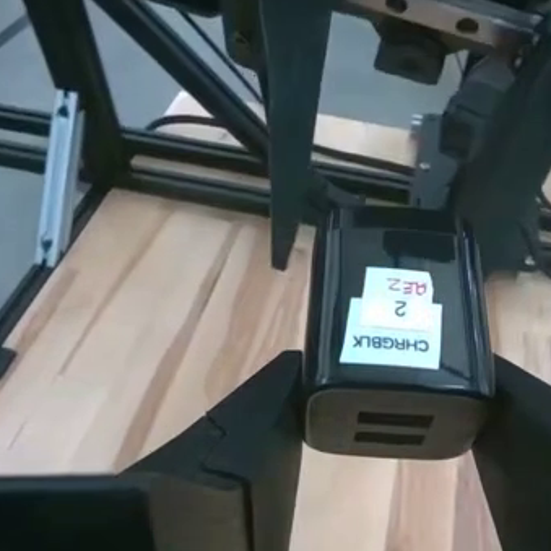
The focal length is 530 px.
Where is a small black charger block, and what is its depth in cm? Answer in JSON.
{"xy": [400, 379], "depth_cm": 8.0}
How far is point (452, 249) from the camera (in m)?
0.096
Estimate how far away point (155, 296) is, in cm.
45.2
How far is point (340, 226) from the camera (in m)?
0.098
